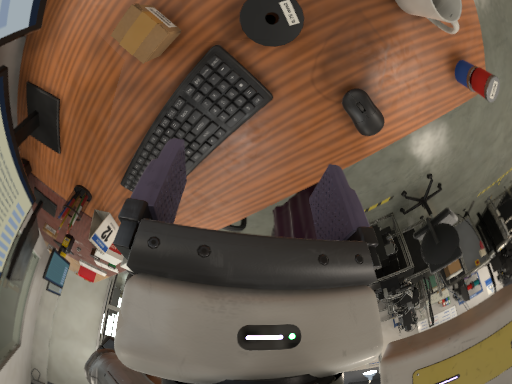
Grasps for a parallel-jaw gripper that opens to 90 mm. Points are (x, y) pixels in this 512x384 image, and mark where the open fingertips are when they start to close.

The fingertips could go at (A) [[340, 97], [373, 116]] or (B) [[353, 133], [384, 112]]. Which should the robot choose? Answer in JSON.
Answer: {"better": "B", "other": "finger_hits_object"}

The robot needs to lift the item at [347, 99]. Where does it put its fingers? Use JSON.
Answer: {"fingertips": [[345, 122], [376, 99]]}

